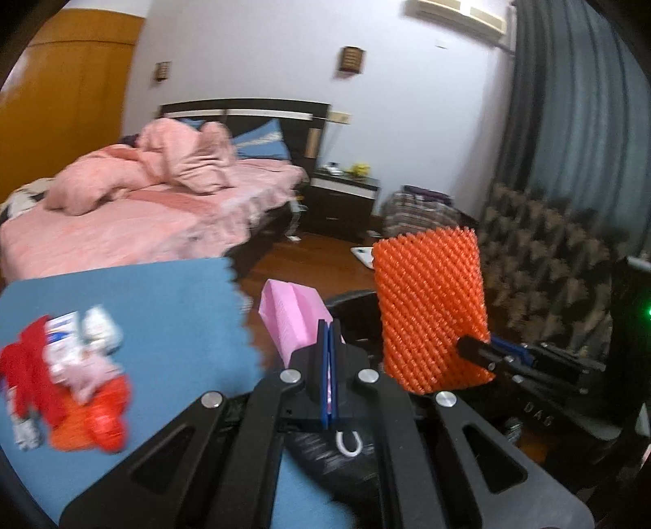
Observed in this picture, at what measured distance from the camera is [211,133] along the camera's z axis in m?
0.90

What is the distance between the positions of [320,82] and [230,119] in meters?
0.87

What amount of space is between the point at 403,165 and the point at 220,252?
164.9 cm

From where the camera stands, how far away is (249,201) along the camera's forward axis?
1.14m

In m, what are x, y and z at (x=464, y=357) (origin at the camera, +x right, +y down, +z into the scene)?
(0.103, 0.068, 0.160)

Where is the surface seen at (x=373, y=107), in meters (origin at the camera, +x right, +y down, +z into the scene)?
(0.375, -1.317, 1.735)

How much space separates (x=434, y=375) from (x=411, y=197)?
5.887 feet

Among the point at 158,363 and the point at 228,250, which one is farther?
the point at 228,250

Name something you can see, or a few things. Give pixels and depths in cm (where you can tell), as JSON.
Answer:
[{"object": "blue cloth", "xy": [134, 309], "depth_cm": 28.4}, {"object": "pink pleated face mask", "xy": [291, 315]}]

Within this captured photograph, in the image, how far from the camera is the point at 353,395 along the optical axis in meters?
0.07

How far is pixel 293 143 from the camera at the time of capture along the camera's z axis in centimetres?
190.3

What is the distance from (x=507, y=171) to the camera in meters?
1.38

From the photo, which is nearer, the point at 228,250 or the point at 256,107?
the point at 228,250

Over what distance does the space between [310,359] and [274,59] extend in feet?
8.17

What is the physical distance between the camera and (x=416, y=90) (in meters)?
1.59

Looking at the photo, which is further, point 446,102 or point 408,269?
point 446,102

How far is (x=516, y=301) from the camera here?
1.14 metres

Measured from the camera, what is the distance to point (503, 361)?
125 millimetres
